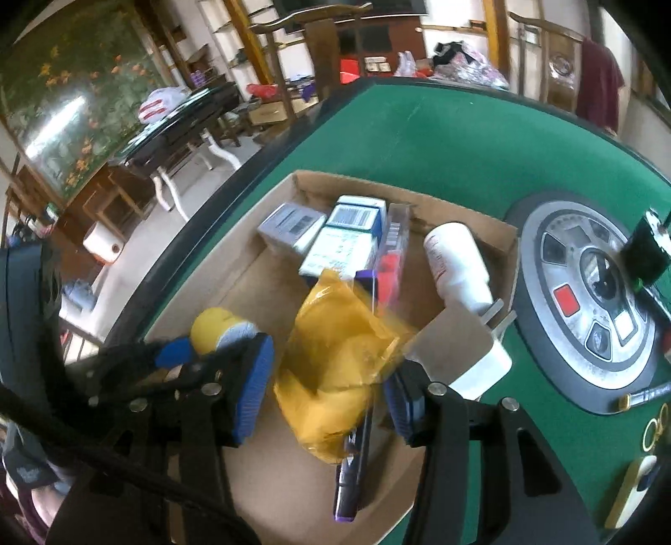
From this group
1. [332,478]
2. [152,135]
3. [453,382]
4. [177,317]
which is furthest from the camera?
[152,135]

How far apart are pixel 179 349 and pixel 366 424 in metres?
0.129

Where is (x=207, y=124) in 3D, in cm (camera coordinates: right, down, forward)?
(-65.8, -86.8, 119.4)

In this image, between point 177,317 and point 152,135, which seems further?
point 152,135

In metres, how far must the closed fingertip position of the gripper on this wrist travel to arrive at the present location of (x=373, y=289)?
0.040

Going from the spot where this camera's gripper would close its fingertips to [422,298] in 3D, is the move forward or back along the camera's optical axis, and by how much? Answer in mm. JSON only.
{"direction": "forward", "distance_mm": 29}

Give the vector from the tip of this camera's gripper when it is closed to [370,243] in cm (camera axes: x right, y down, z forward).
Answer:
(3.0, -5.7, 3.4)

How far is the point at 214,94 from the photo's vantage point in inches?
44.35

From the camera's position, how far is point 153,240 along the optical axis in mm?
1658

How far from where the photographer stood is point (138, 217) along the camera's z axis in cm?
189.1

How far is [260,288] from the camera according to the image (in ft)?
0.664

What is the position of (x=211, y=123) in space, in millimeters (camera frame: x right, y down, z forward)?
(-641, -883, 1214)

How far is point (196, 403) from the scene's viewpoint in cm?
6.4

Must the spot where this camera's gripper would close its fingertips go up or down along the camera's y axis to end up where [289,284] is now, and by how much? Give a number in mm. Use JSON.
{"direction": "up", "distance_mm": 30}

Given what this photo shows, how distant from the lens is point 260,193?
0.285m

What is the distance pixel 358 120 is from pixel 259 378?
1.220 feet

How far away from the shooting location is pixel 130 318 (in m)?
0.227

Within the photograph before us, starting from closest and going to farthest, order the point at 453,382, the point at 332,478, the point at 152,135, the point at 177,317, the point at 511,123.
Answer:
the point at 453,382
the point at 332,478
the point at 177,317
the point at 511,123
the point at 152,135

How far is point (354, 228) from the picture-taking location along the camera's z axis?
0.552 feet

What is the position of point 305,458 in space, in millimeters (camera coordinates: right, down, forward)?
(-9, 106, 124)

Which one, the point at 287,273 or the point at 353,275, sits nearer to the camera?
the point at 353,275

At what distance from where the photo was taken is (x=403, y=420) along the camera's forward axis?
7.0 cm

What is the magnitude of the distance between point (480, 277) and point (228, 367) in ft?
0.445

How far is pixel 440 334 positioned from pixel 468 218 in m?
0.093

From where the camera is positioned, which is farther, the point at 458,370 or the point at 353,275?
the point at 353,275

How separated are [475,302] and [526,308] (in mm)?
58

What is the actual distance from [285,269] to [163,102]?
1.593m
